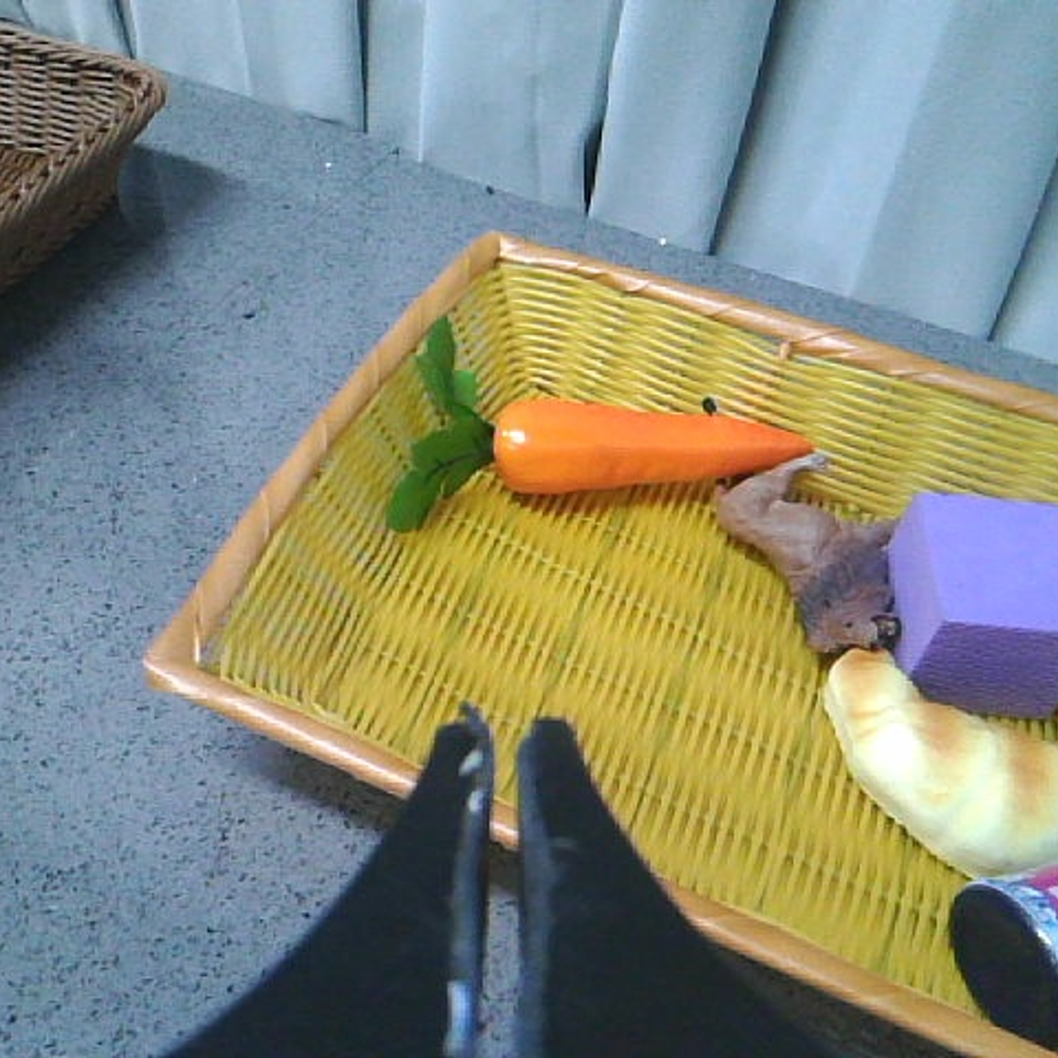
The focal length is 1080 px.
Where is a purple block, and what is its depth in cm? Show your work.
Location: (1001, 605)
Edges: (1000, 499), (1000, 710)
Apparent size = 710 - 499 = 211 px
Real size ≈ 7.9 cm
Depth = focal length * real size / apparent size = 1080 * 7.9 / 211 = 40.4 cm
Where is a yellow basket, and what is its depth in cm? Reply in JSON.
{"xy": [609, 611], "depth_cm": 43.3}
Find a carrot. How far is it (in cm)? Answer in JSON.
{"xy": [549, 446], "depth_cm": 44.7}
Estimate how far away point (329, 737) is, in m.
0.313
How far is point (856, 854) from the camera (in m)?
0.368
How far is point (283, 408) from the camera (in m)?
0.511
